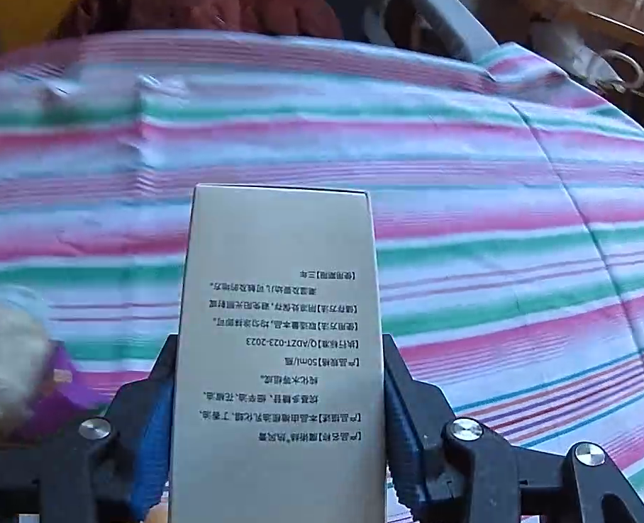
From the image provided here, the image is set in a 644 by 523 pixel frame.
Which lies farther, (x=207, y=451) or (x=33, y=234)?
(x=33, y=234)

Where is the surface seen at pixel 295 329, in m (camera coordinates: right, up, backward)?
(-0.006, -0.016, -0.105)

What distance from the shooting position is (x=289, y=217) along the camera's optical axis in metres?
0.116

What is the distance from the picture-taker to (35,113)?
0.265 m

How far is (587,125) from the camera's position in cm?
39.2

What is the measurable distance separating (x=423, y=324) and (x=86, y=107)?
279 millimetres

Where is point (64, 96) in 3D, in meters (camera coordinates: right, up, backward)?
(-0.193, 0.124, -0.271)

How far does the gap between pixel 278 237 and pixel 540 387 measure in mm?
199

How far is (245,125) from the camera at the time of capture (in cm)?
30.4

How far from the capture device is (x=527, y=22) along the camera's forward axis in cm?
61.8

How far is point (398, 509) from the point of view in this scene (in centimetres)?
18.4

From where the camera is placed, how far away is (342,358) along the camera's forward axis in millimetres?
104

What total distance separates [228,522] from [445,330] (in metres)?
0.182

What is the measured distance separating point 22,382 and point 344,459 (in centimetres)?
14.0

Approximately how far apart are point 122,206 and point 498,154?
0.951ft

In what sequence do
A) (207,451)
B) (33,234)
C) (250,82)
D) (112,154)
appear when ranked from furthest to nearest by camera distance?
(250,82)
(112,154)
(33,234)
(207,451)

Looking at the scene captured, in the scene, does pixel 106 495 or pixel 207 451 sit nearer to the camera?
pixel 106 495

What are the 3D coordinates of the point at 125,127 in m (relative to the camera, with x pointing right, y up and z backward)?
(-0.141, 0.096, -0.282)

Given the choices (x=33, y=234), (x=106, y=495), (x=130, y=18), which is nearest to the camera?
(x=106, y=495)

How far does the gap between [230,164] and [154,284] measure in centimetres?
10.0

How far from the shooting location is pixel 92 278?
22.4 cm

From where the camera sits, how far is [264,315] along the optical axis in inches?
4.14

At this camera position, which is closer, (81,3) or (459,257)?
(459,257)
